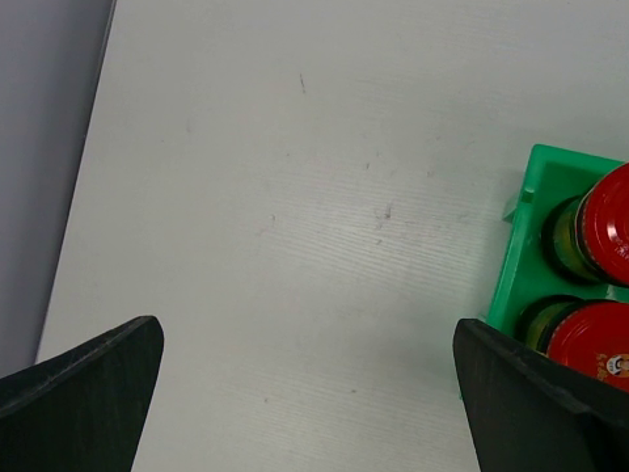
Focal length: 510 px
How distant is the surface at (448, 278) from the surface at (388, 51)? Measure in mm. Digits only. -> 192
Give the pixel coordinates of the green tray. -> (505, 302)
